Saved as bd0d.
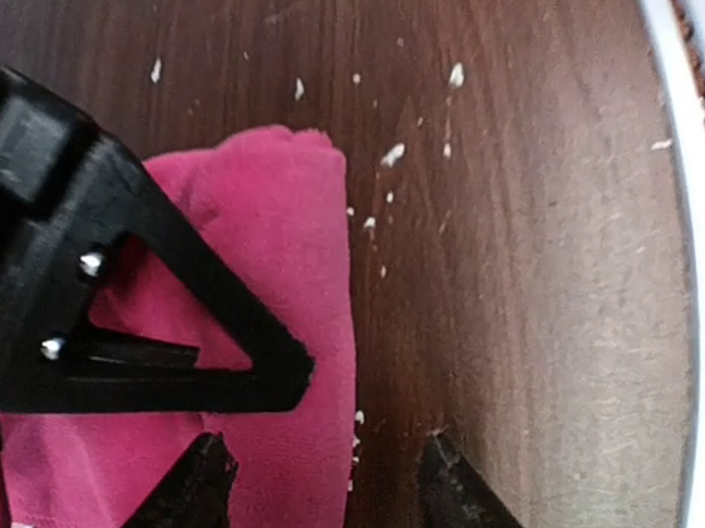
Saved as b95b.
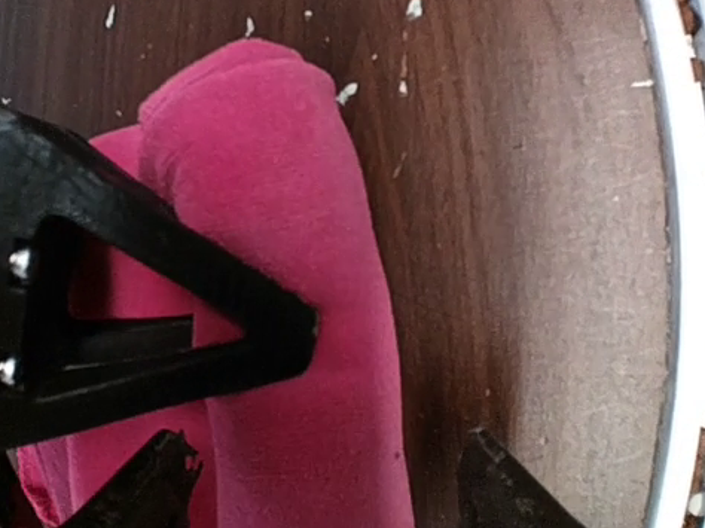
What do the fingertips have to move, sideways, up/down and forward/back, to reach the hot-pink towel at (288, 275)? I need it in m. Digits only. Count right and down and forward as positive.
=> (-0.007, -0.029, 0.027)
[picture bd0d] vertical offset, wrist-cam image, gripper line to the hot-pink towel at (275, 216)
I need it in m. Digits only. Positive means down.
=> -0.029
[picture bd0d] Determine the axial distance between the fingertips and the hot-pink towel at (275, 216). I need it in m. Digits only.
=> 0.055
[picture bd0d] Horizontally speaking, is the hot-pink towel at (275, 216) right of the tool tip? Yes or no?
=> no
